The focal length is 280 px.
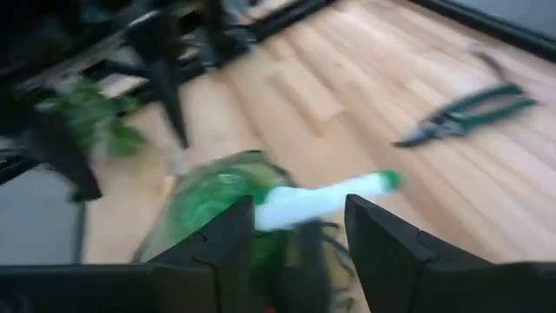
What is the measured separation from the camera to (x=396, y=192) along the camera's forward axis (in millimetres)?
336

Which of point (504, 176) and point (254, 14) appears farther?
point (254, 14)

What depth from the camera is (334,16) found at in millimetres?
611

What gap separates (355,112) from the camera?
430mm

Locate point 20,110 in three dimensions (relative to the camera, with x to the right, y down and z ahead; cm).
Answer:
(-15.0, -2.8, 16.5)

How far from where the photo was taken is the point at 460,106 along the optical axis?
367mm

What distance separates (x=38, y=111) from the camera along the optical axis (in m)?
0.180

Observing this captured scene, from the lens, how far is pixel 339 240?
1.061ft

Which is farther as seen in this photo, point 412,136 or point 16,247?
point 16,247

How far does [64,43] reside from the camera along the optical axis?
0.164 meters

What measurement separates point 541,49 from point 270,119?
0.393 m

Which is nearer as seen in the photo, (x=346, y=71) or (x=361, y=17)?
(x=346, y=71)

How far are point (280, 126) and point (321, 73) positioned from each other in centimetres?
13.5

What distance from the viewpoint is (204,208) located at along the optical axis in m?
0.234

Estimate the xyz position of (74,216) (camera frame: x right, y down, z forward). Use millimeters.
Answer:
(-358, 104, 497)

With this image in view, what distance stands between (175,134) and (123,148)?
1.208 feet

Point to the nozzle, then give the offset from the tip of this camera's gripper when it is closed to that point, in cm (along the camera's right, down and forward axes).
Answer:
(317,200), offset (1.3, 0.5, 4.8)

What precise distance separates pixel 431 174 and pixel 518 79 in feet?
0.625
